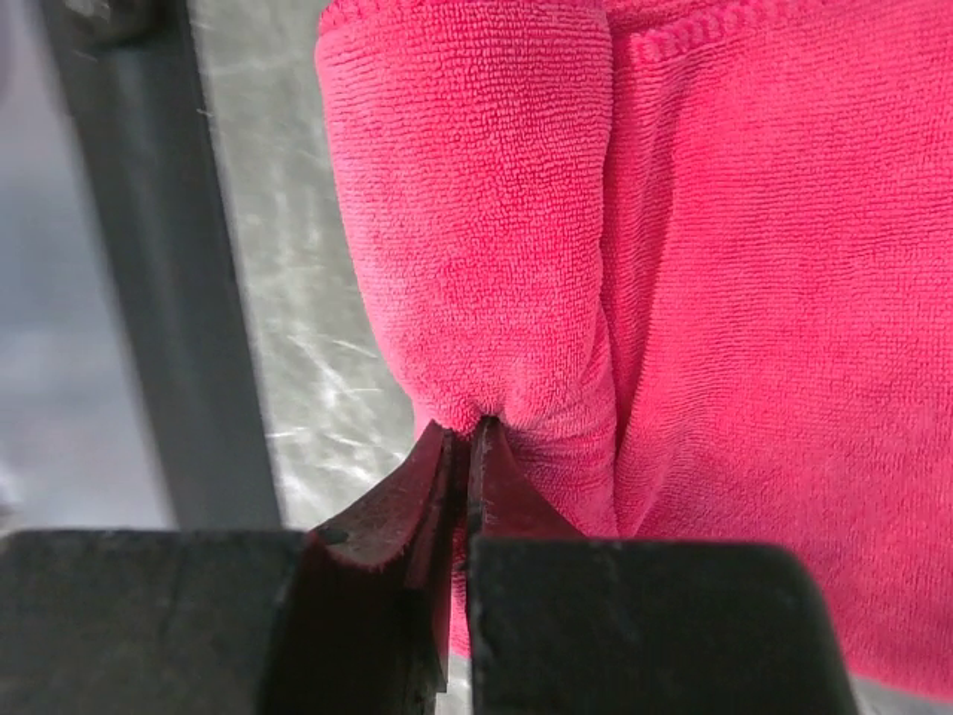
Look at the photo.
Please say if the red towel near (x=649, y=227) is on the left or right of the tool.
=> right
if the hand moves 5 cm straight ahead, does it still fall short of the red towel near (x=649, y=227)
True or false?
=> false
